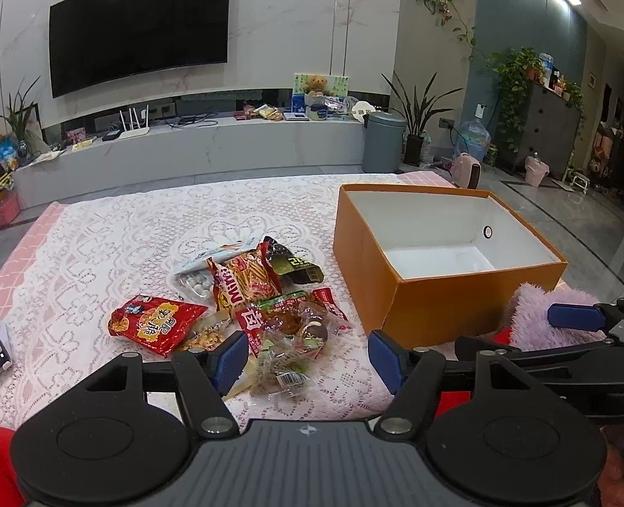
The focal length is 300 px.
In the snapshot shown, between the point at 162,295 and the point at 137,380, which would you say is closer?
the point at 137,380

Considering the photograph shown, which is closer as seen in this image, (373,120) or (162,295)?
(162,295)

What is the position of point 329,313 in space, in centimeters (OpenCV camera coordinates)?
(2.2, 7.4, 37.5)

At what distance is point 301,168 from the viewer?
1947mm

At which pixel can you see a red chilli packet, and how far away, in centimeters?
(155, 324), 31.6 centimeters

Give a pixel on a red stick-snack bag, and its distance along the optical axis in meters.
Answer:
(245,279), 0.379 meters

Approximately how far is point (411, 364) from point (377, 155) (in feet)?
6.35

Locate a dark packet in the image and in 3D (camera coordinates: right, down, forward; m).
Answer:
(292,263), at (-0.025, 0.013, 0.389)

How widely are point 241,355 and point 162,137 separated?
184.4 cm

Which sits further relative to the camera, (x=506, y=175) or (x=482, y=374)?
(x=506, y=175)

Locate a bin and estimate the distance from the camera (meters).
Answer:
(384, 143), 1.804 meters

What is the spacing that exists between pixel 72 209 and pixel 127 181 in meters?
1.23

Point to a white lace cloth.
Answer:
[102,245]

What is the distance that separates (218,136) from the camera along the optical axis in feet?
5.54

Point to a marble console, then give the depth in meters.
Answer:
(192, 151), 1.685 meters

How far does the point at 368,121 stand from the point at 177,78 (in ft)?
4.18

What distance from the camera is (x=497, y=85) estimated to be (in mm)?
2153

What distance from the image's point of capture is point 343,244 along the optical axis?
443 millimetres

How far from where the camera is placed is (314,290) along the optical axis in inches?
15.87

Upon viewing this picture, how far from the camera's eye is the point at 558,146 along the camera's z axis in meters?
2.39

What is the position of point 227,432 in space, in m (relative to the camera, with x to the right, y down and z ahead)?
(-0.018, 0.039, 0.057)

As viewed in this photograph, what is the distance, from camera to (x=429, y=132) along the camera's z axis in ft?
7.65

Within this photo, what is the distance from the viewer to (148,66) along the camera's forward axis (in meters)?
1.42
